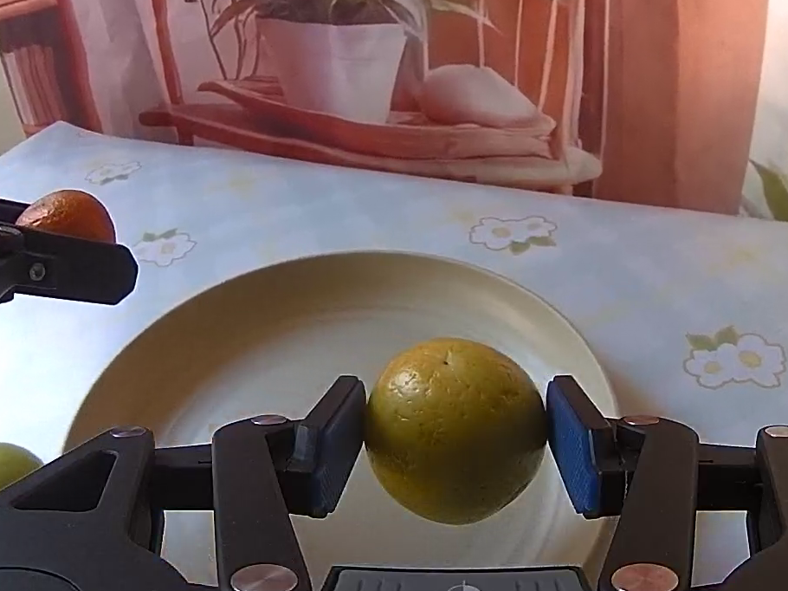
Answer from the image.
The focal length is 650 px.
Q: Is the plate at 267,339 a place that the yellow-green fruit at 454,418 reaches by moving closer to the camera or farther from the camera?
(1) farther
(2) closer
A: 1
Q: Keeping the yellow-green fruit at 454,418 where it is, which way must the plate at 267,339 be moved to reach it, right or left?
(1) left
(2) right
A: 2
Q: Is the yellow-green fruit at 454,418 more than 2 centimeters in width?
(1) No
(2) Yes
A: 2
